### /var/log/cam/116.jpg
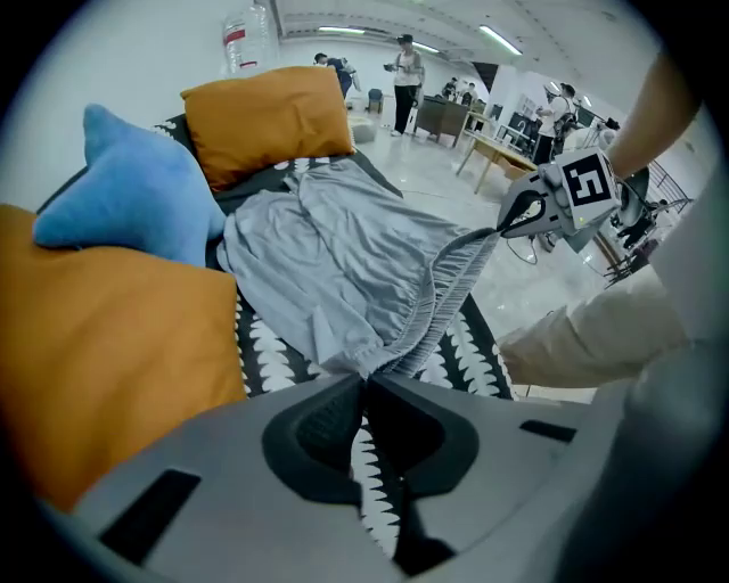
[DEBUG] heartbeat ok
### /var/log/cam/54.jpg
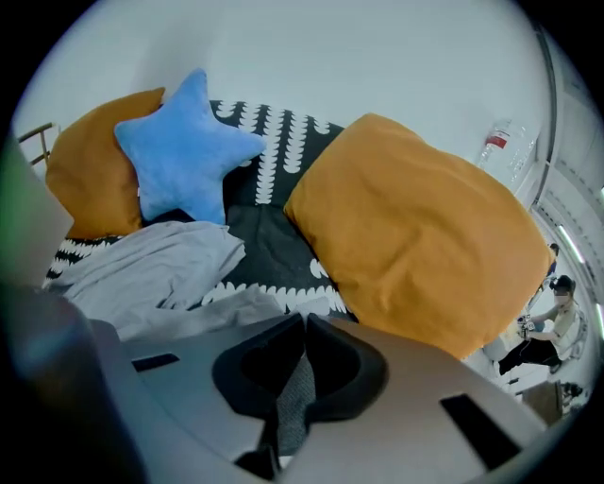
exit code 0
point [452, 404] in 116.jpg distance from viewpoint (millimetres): 62
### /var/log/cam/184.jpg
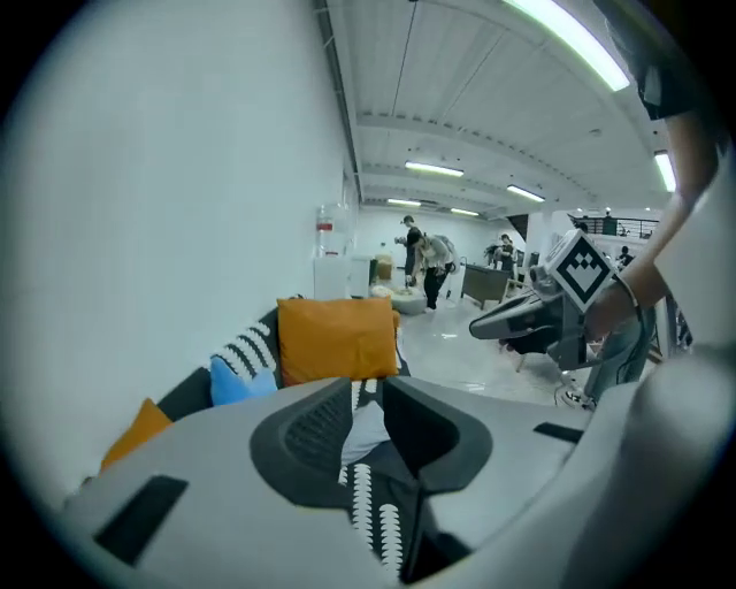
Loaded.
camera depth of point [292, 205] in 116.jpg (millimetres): 352
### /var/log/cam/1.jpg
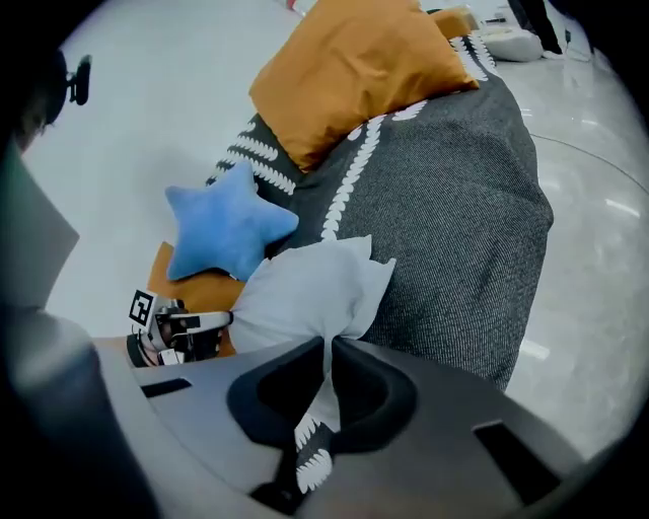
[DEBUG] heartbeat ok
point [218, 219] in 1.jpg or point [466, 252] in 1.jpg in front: point [466, 252] in 1.jpg
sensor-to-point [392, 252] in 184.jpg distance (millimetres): 5153
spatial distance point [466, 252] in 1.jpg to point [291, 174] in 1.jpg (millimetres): 526
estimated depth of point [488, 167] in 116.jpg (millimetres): 1211
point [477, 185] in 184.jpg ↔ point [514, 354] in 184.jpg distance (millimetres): 4648
